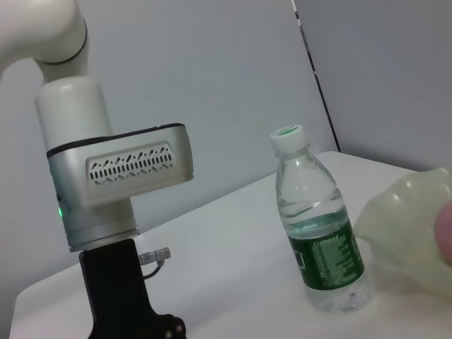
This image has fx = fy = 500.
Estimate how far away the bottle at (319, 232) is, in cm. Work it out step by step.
Real size: about 17.8 cm
Opposite edges: (285, 128), (346, 312)
Size in the image = sqrt((346 - 285)^2 + (312 - 128)^2) = 194 px
Distance = focal length * real size / size in the image = 500 * 17.8 / 194 = 45.9 cm
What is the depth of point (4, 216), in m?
0.808
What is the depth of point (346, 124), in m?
0.862
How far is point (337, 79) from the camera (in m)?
0.832
